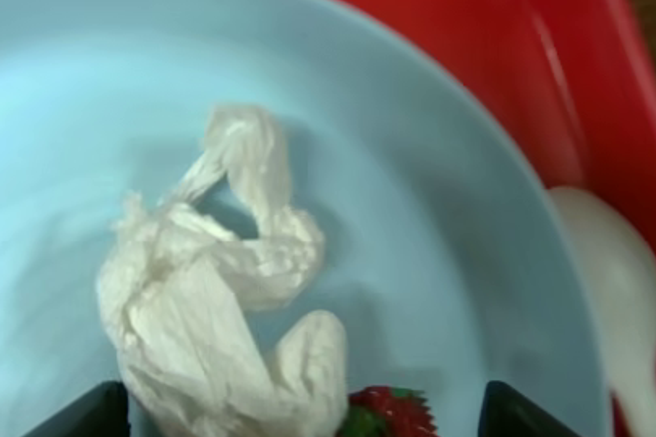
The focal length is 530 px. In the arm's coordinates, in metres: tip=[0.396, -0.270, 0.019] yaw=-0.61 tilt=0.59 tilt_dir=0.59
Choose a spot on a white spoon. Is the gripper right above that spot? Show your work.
White spoon: at (622, 279)
Going straight down, the gripper lands at: (303, 408)
Error right in the picture ≈ 0.087 m
Error up in the picture ≈ 0.024 m
Picture right, in the arm's axes = (cos(yaw), sin(yaw)) = (cos(-0.61), sin(-0.61)) = (0.820, -0.573)
Picture up, in the arm's axes = (-sin(yaw), cos(yaw)) = (0.573, 0.820)
Move = error right × picture right + error up × picture up = 0.087 × (0.820, -0.573) + 0.024 × (0.573, 0.820) = (0.085, -0.030) m
Goal = tip + move = (0.396, -0.270) + (0.085, -0.030) = (0.481, -0.300) m
Length of the move = √(0.085² + (-0.030)²) = 0.090 m
Lined up (within 0.02 m)? 0.090 ≥ 0.02, so no
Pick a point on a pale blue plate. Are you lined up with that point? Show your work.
Pale blue plate: at (7, 86)
Going straight down, the gripper lands at: (303, 408)
Error right in the picture ≈ -0.057 m
Error up in the picture ≈ 0.060 m
Picture right, in the arm's axes = (cos(yaw), sin(yaw)) = (cos(-0.61), sin(-0.61)) = (0.820, -0.573)
Picture up, in the arm's axes = (-sin(yaw), cos(yaw)) = (0.573, 0.820)
Move = error right × picture right + error up × picture up = -0.057 × (0.820, -0.573) + 0.060 × (0.573, 0.820) = (-0.012, 0.082) m
Goal = tip + move = (0.396, -0.270) + (-0.012, 0.082) = (0.384, -0.188) m
Length of the move = √((-0.012)² + 0.082²) = 0.083 m
Lined up (within 0.02 m)? 0.083 ≥ 0.02, so no
